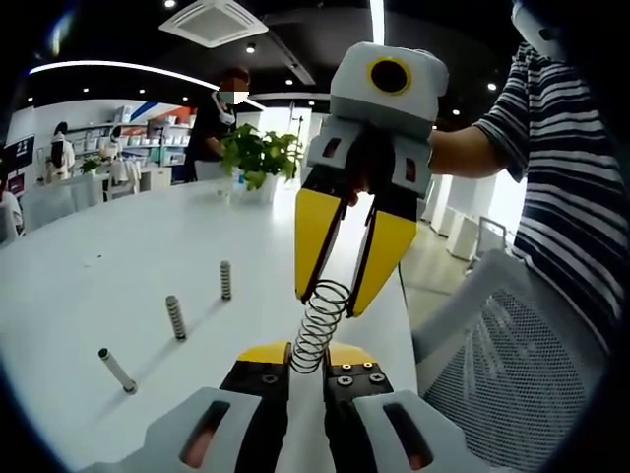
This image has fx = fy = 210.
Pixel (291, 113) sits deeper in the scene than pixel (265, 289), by 461 cm.
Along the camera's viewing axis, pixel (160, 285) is 26 cm out.
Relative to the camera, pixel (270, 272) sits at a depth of 35 cm.
